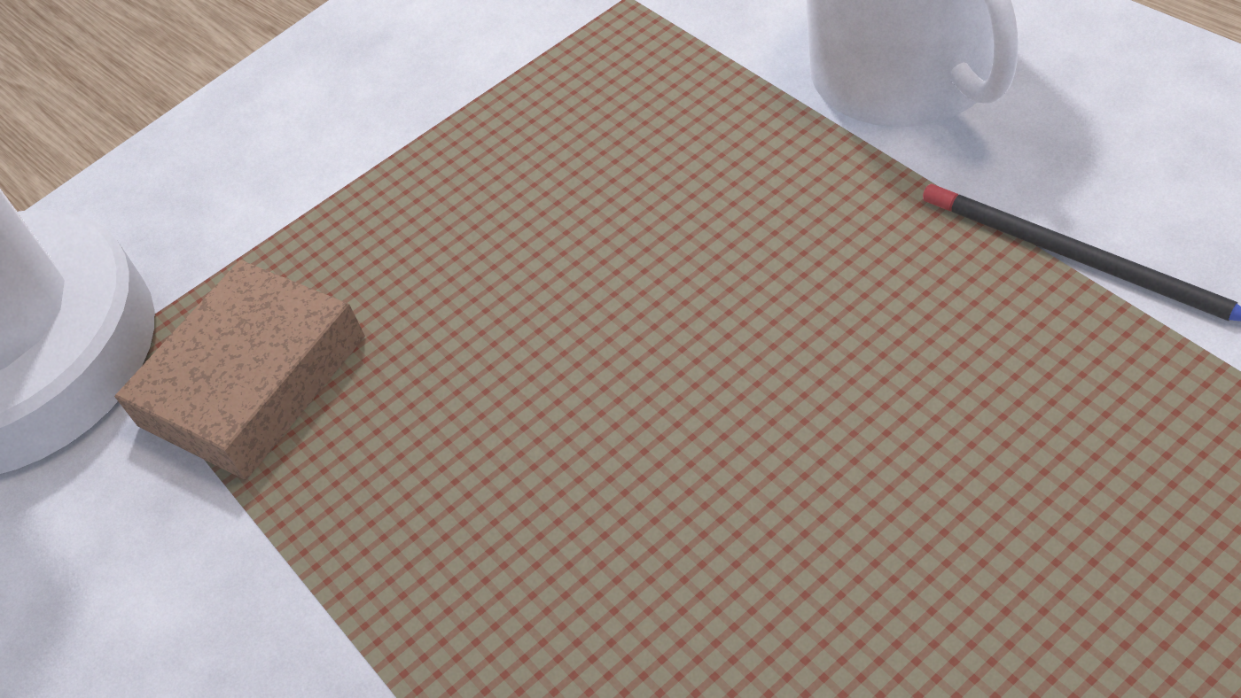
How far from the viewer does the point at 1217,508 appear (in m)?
0.488

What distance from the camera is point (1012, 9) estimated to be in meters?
0.551

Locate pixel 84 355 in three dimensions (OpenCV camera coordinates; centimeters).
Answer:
(-22.9, 0.3, 57.7)

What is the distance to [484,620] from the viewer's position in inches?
19.97

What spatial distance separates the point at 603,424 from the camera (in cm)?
55.4

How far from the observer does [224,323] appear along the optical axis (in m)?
0.588

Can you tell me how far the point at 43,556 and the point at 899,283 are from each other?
1.232 ft

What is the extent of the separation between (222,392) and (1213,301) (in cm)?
40.4

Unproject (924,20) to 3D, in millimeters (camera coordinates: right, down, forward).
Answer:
(131, -142, 583)

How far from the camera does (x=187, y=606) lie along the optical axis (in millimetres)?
532

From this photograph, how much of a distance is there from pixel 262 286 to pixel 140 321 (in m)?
0.061

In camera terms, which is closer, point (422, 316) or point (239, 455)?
point (239, 455)

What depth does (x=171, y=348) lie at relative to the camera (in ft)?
1.917

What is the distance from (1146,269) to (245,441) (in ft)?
1.230

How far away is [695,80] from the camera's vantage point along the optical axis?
67.4 cm

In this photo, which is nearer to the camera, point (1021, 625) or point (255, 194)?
point (1021, 625)

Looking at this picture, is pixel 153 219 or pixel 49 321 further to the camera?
pixel 153 219
